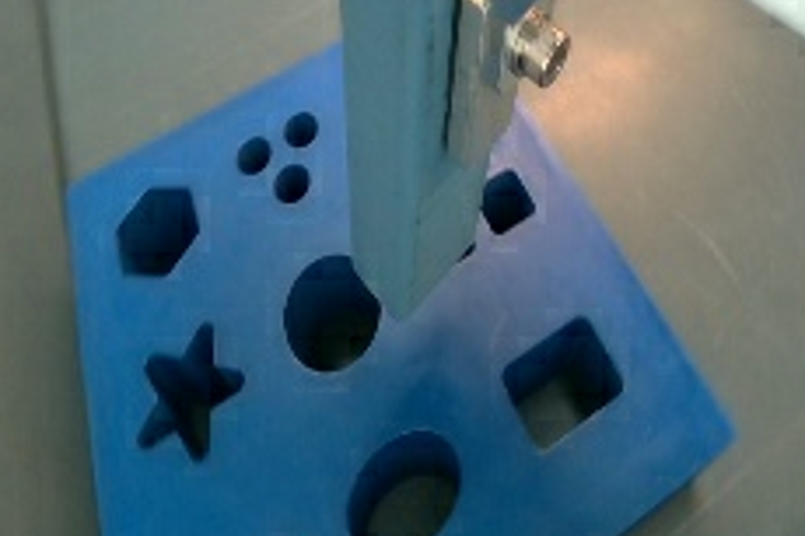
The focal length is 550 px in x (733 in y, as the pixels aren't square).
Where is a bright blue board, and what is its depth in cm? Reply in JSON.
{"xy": [187, 264], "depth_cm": 26.0}
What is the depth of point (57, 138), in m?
0.374
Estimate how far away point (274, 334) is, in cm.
24.0
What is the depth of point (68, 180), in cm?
35.6
